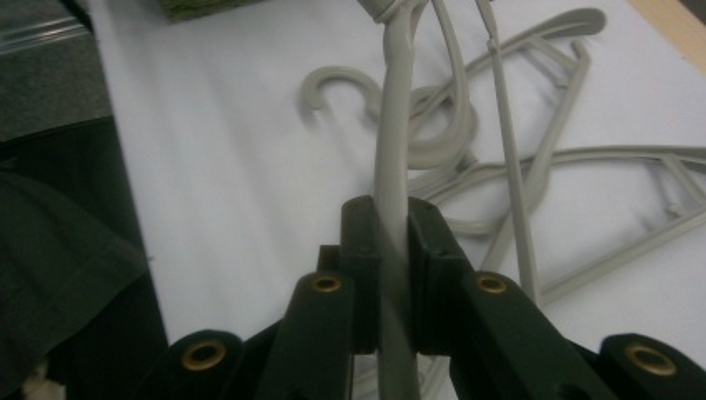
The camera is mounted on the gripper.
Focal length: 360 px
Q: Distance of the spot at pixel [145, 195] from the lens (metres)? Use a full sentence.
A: The spot at pixel [145, 195] has a depth from the camera of 0.250m.
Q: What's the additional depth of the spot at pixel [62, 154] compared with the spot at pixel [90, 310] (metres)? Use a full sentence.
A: Subtracting the depth of the spot at pixel [90, 310] from that of the spot at pixel [62, 154] gives 0.079m.
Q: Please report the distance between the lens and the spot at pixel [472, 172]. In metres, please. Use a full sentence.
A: In this image, the depth of the spot at pixel [472, 172] is roughly 0.271m.
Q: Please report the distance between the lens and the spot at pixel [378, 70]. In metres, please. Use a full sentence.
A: The distance between the camera and the spot at pixel [378, 70] comes out to 0.310m.
